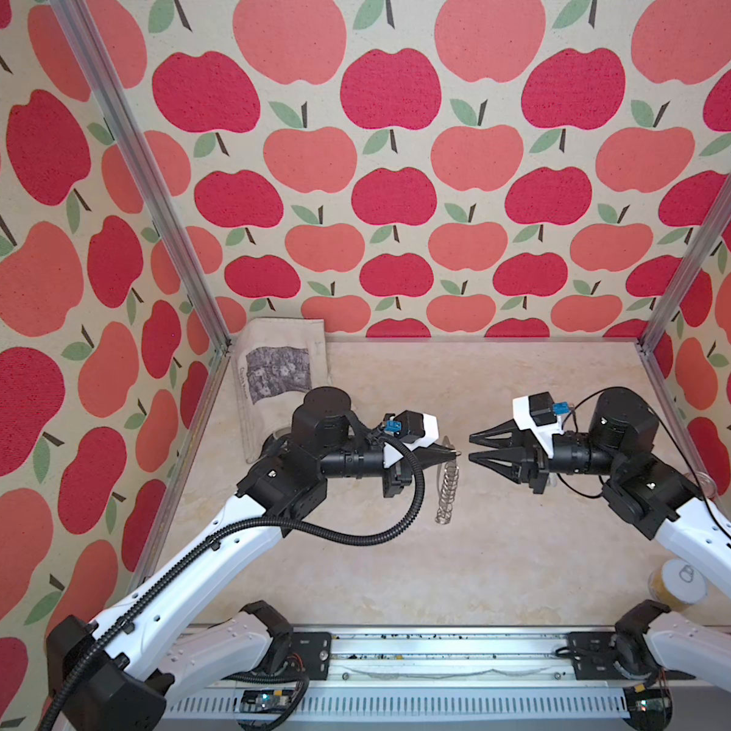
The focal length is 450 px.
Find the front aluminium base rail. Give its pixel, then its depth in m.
(342, 680), 0.734 m
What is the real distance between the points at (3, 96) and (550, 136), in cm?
89.0
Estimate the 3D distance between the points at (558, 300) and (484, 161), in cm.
42.8
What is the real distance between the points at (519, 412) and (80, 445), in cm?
71.9
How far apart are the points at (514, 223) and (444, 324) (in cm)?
33.2
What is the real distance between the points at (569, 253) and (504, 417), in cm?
43.2
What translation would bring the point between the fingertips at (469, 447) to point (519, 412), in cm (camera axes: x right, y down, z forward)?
4.8, -5.5, -8.8
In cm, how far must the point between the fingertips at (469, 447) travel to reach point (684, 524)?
26.6
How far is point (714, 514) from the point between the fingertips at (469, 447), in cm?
29.3
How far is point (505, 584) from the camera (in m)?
0.83
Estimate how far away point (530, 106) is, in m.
0.85
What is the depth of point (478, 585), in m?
0.83
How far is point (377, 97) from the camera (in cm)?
84.4
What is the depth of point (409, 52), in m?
0.79
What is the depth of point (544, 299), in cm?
118.0
